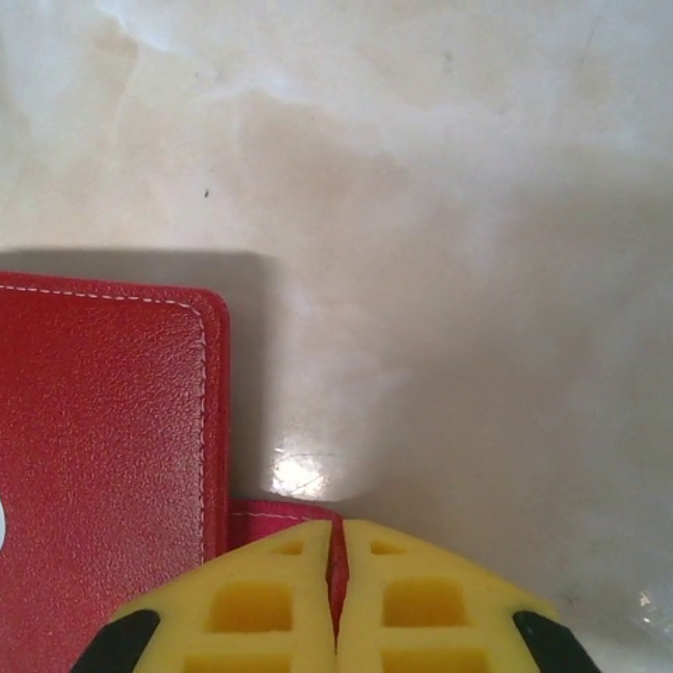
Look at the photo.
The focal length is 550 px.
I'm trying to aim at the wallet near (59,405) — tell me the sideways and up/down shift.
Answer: left: 2.1 inches; up: 0.6 inches
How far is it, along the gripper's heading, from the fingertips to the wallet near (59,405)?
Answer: 0.8 inches
